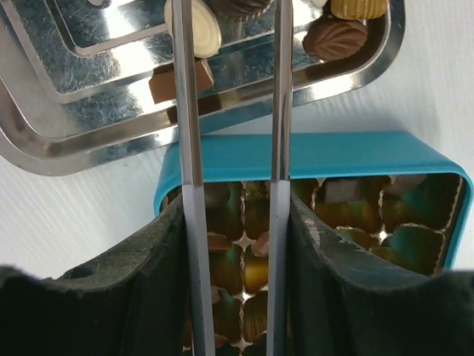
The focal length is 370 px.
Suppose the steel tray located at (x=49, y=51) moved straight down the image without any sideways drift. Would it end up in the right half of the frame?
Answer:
no
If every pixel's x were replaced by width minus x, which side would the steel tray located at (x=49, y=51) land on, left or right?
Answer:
right
